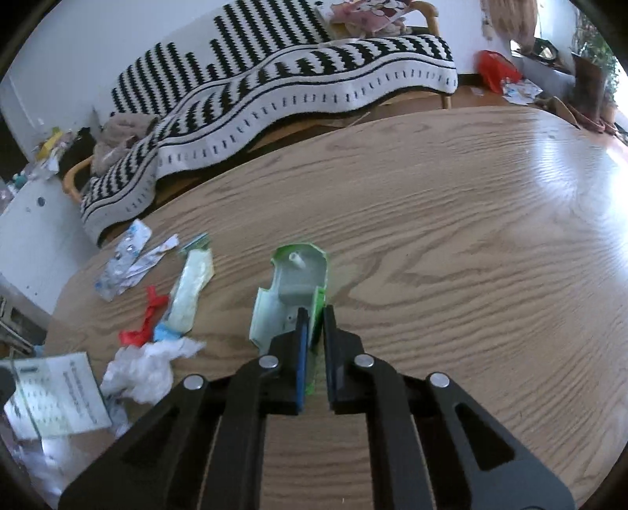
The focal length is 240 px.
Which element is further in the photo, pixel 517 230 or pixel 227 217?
pixel 227 217

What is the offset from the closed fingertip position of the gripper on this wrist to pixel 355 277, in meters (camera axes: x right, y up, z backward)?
(0.023, 0.024, -0.017)

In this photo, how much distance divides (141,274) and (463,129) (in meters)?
0.393

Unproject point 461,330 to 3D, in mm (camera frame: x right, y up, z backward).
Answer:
(78, -39, -108)

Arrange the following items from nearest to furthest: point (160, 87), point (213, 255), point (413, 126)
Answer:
point (213, 255) < point (413, 126) < point (160, 87)

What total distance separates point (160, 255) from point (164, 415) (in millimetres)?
219

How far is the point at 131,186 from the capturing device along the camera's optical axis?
2.104 feet

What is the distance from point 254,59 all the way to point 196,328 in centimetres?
117.5

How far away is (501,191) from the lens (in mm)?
146

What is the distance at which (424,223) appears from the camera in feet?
0.502

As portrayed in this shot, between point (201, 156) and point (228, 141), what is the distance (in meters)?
0.096

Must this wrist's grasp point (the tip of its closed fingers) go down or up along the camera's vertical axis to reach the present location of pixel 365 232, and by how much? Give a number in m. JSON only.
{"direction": "up", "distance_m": 0.054}

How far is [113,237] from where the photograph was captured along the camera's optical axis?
0.760m

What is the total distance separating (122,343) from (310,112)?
0.722 meters

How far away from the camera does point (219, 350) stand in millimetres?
144

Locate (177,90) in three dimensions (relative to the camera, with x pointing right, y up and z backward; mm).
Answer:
(-670, 813, -817)

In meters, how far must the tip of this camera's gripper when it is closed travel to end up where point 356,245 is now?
0.060

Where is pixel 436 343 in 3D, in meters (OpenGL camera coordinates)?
(0.063, -0.045, -0.109)

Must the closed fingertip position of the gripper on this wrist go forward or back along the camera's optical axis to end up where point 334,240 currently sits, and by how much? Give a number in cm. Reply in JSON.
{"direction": "forward", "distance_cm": 3.9}

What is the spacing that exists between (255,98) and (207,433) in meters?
0.747

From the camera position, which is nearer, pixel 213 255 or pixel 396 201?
pixel 396 201

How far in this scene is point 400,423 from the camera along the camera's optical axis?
0.050 m

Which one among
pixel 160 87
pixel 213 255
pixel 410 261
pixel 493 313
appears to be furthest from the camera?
pixel 160 87

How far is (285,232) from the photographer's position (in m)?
0.187

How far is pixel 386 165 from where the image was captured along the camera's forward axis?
19.9 cm

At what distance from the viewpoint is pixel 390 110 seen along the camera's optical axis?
74.9 cm

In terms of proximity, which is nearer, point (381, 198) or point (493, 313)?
point (493, 313)
